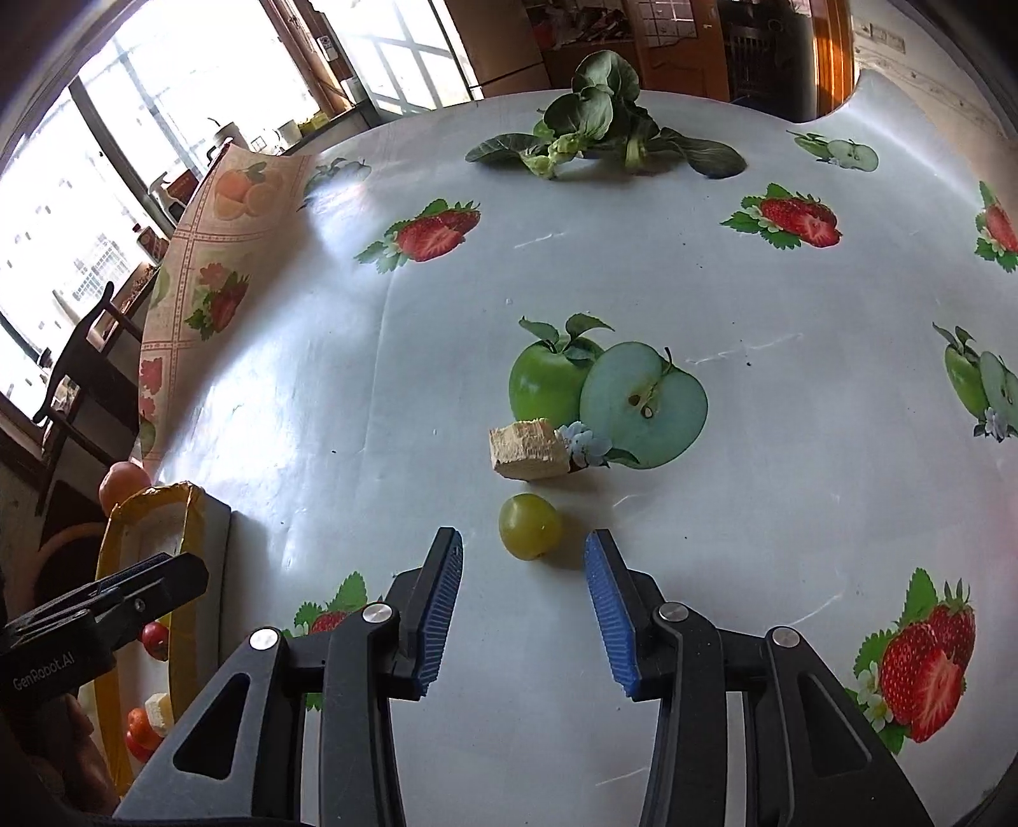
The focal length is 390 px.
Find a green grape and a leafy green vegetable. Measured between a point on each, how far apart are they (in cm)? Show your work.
Green grape: pixel (530, 525), depth ≈ 14.2 cm
Leafy green vegetable: pixel (592, 121), depth ≈ 23.1 cm
Gap in the image plane ≈ 28.7 cm
Depth gap = 23.1 - 14.2 = 8.9 cm
Total distance = √(gap in the image plane² + depth gap²) = √(28.7² + 8.9²) = 30.0 cm
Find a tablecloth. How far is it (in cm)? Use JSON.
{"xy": [700, 274], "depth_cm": 18.6}
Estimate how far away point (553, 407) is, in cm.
17.9
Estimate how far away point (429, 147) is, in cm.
29.4
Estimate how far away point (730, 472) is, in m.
0.14
